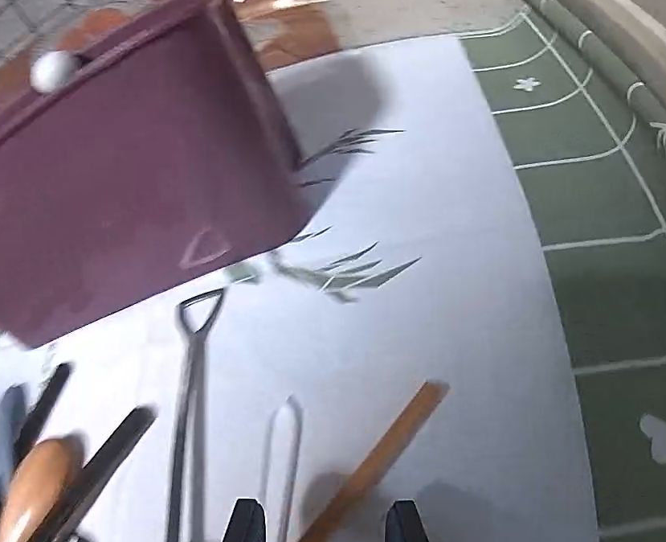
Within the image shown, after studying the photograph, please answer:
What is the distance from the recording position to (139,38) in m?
0.139

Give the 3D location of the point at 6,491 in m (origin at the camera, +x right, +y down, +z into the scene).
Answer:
(-0.155, 0.094, 0.178)

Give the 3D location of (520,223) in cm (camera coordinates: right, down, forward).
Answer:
(6.9, -2.0, 17.6)

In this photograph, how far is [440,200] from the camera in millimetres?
197

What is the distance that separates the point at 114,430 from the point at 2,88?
336 millimetres

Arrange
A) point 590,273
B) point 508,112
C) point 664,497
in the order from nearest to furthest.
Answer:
point 664,497
point 590,273
point 508,112

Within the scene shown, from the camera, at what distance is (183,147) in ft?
0.560

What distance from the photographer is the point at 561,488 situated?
0.371 feet

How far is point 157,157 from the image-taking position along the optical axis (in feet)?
0.562

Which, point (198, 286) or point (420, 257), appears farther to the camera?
point (198, 286)

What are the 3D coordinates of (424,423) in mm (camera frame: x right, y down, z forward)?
(27, 44, 139)

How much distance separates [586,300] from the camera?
5.75 inches

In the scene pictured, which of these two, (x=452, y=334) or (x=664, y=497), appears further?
(x=452, y=334)

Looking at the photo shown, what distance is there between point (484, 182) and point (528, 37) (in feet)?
0.458

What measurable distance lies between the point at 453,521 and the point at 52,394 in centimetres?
19.4

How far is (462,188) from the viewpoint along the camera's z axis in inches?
7.80

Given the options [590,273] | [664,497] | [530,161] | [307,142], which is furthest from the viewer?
[307,142]

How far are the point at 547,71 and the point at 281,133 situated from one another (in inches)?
5.73

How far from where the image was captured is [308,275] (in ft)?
0.636

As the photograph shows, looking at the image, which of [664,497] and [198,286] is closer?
[664,497]

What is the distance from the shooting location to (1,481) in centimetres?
18.5

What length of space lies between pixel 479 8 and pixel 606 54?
0.136 meters

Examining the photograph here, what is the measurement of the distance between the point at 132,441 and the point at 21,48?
0.332 meters
